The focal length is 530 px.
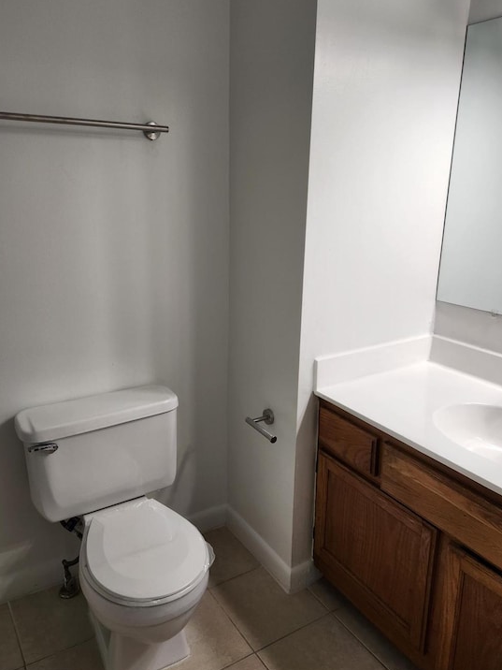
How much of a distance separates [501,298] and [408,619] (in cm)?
105

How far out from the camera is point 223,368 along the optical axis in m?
2.15

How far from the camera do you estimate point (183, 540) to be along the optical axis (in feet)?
5.24

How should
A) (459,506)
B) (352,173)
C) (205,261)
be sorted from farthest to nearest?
(205,261)
(352,173)
(459,506)

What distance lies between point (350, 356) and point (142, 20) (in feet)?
4.23

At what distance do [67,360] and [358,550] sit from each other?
1.14m

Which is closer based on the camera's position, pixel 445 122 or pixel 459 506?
pixel 459 506

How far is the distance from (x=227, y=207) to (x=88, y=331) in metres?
0.69

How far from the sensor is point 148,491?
1.88 metres

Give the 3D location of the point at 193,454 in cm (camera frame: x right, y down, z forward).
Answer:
(-24, 48, 218)

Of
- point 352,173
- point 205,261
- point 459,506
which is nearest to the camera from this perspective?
point 459,506

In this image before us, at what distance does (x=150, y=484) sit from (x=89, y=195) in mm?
1004

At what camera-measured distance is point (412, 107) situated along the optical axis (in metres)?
1.70

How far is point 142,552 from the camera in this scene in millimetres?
1547

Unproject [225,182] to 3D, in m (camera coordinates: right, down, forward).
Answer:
(-0.09, -0.57, 1.96)

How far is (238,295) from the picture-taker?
2002mm

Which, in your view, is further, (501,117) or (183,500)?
(183,500)

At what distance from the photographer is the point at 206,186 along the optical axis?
1.93 metres

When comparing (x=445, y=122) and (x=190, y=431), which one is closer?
(x=445, y=122)

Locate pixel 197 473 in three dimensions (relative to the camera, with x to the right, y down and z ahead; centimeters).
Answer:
(-22, 57, 221)

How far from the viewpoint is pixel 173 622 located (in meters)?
1.44

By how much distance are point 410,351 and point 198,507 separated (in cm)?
109

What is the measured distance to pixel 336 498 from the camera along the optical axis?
1.79 meters
